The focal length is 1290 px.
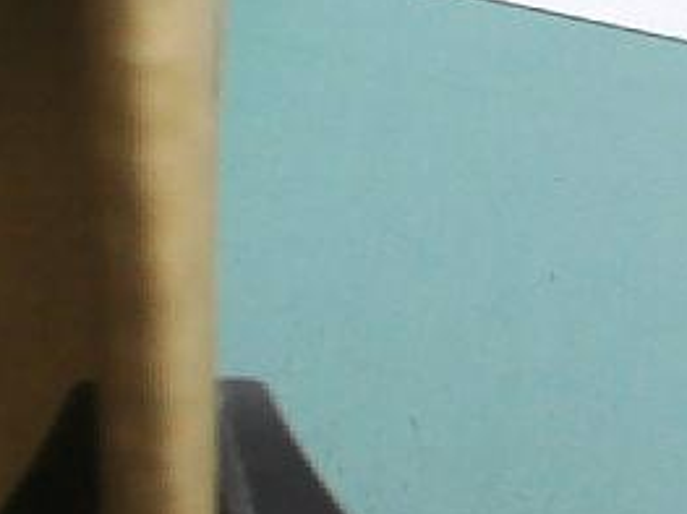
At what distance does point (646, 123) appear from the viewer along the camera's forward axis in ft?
1.909

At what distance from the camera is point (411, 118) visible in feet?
1.843

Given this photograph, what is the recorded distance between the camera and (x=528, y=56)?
1.937 feet

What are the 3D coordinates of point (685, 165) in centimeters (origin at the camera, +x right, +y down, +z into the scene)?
(14.3, -4.0, 57.4)

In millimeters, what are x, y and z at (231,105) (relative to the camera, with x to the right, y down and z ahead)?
(-47, -64, 548)

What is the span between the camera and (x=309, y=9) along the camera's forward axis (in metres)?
0.582

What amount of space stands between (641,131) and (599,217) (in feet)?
0.172

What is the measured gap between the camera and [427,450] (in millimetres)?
487

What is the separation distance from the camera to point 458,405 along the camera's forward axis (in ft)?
1.635

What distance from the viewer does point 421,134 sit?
559 millimetres

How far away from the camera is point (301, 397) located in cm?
48.7

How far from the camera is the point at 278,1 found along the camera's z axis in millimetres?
582

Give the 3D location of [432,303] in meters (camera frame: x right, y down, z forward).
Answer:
(0.034, 0.018, 0.518)

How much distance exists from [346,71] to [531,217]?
3.97 inches
